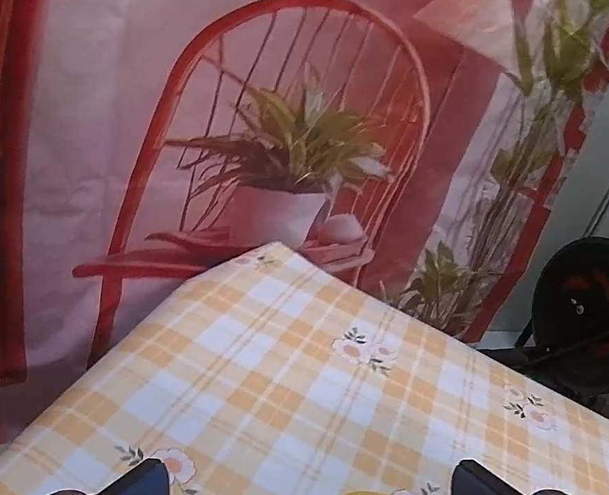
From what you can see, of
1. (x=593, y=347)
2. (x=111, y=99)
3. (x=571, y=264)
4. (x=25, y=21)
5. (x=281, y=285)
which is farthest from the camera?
(x=571, y=264)

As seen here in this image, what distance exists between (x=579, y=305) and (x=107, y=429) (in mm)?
1455

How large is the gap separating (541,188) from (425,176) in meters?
0.37

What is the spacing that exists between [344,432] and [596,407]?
140.5 centimetres

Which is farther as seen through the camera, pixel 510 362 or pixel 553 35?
pixel 510 362

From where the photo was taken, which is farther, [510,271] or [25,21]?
[510,271]

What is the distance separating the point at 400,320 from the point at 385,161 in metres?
0.26

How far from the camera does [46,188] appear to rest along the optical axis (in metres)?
0.47

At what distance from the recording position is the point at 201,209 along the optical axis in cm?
59.6

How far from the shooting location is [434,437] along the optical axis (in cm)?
40.3

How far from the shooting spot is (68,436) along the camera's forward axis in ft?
0.96

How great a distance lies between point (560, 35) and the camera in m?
0.78

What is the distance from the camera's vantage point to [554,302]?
1490 mm

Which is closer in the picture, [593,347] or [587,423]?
[587,423]

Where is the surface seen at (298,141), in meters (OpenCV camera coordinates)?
(-0.007, -0.130, 0.621)

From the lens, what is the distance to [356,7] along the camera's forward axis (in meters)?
0.56

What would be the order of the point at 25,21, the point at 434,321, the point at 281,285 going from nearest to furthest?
the point at 25,21 → the point at 281,285 → the point at 434,321

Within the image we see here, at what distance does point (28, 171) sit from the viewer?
445mm

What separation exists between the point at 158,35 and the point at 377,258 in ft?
1.68

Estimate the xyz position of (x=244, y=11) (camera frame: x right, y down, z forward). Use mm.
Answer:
(-61, -246, 493)

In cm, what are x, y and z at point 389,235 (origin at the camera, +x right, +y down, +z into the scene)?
(13.5, -2.1, 82.2)

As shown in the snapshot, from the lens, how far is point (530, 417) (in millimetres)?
475

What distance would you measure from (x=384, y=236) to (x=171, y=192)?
374mm
